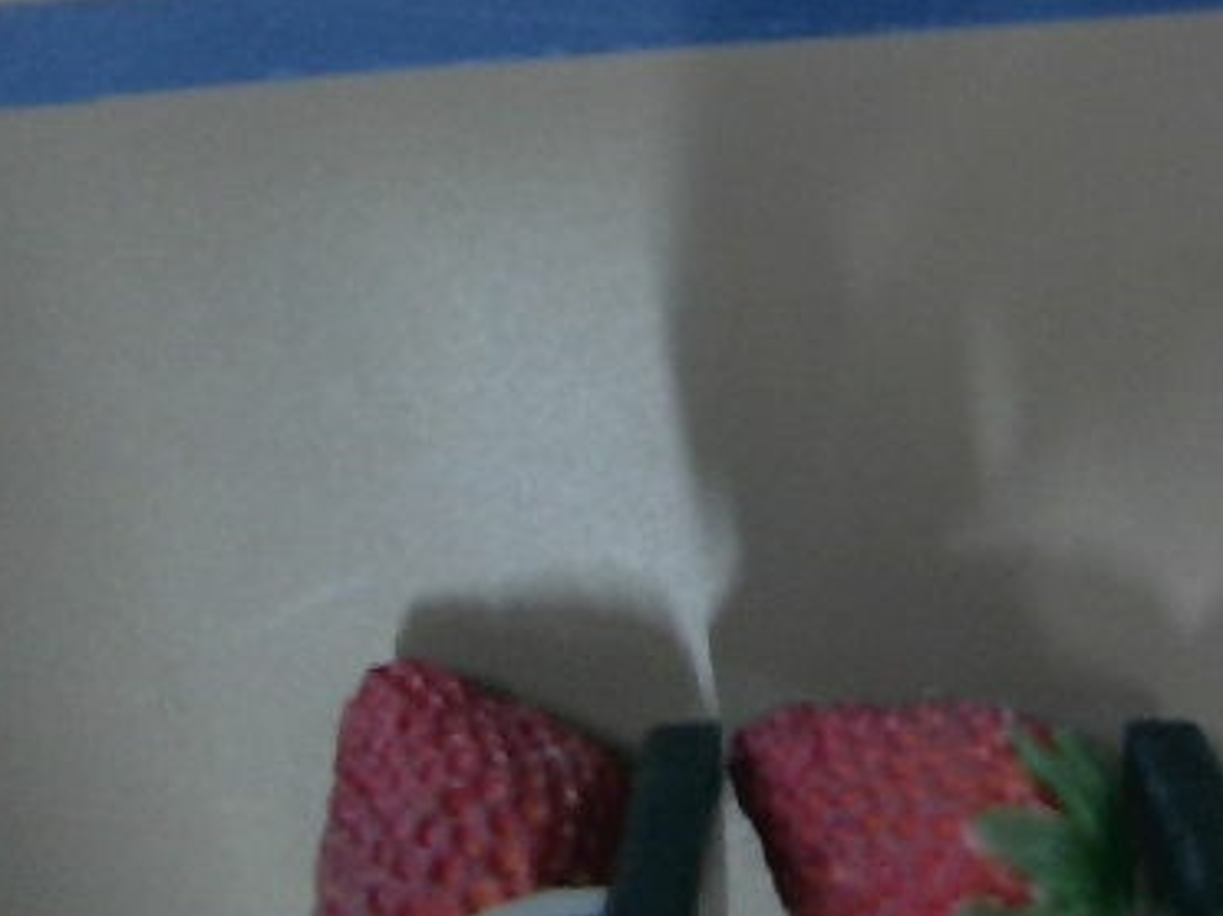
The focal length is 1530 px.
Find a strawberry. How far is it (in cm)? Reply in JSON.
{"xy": [944, 838], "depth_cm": 12.8}
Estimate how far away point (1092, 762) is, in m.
0.141
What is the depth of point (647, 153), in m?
0.141
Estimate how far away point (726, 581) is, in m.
0.154
